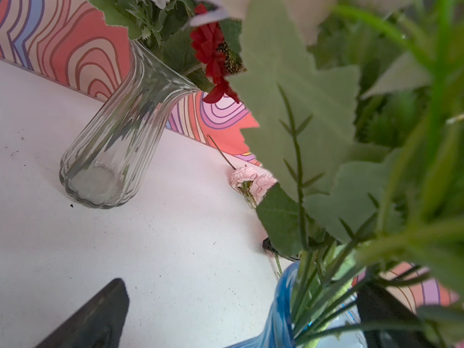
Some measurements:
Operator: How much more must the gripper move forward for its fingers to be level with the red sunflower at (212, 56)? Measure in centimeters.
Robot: 13.4 centimeters.
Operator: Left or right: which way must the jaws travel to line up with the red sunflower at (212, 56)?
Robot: Left.
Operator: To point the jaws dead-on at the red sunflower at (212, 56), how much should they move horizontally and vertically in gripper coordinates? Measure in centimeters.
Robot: 2.2 centimeters to the left, 7.1 centimeters up.
